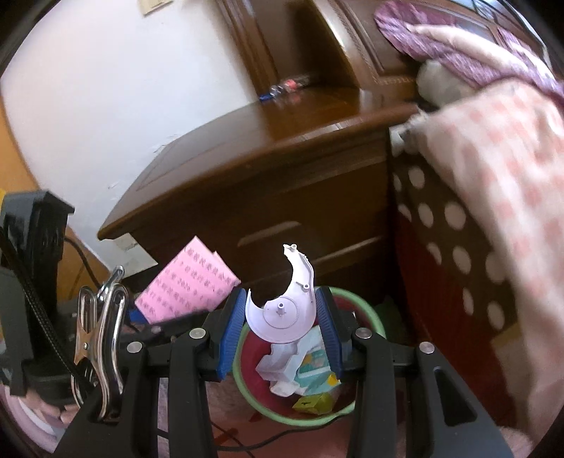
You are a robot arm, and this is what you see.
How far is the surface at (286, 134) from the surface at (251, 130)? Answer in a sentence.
A straight line from the surface at (286, 134) to the surface at (251, 130) would be 7.8 cm long.
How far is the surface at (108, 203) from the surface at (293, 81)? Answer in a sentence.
A straight line from the surface at (108, 203) to the surface at (293, 81) would be 71.3 cm long.
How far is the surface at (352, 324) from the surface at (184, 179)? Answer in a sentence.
A straight line from the surface at (352, 324) to the surface at (184, 179) would be 20.8 cm long.
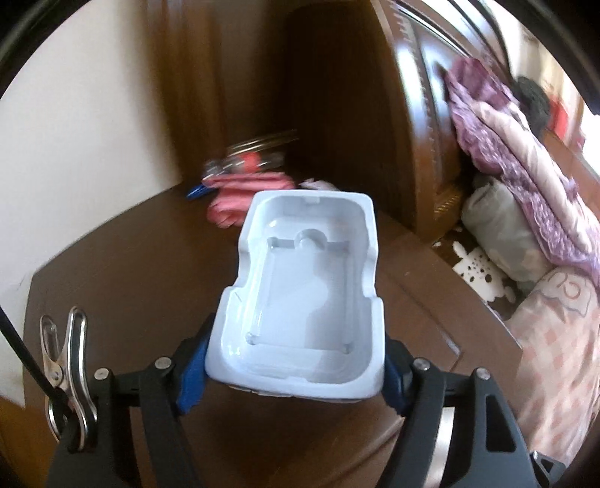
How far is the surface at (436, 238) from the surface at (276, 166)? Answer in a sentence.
A straight line from the surface at (436, 238) to the surface at (276, 166) would be 21.8 cm long.
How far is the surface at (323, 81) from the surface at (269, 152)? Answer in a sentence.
A straight line from the surface at (323, 81) to the surface at (269, 152) would be 11.4 cm long.
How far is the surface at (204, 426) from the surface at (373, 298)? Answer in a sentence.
A straight line from the surface at (204, 426) to the surface at (373, 298) would be 12.0 cm long.
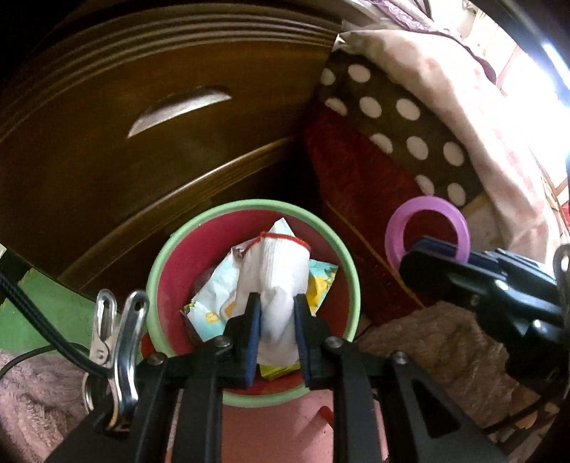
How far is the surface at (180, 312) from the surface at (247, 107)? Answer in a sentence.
A straight line from the surface at (180, 312) to the surface at (247, 107) would be 28.1 cm long.
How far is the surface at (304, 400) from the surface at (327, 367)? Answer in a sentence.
A straight line from the surface at (304, 400) to the surface at (327, 367) would be 43.4 cm long.
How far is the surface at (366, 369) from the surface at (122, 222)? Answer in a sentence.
A straight line from the surface at (366, 369) to the surface at (122, 222) would be 23.4 cm long.
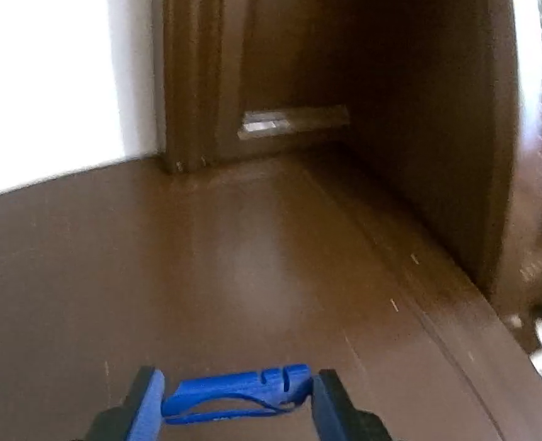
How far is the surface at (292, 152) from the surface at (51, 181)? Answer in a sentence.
A straight line from the surface at (292, 152) to the surface at (51, 181) would be 20.5 cm long.
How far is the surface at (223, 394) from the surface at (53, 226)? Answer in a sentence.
A straight line from the surface at (223, 394) to the surface at (53, 226) would be 19.0 cm long.
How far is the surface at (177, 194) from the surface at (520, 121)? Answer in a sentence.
A straight line from the surface at (177, 194) to the surface at (520, 121) would be 24.3 cm long.
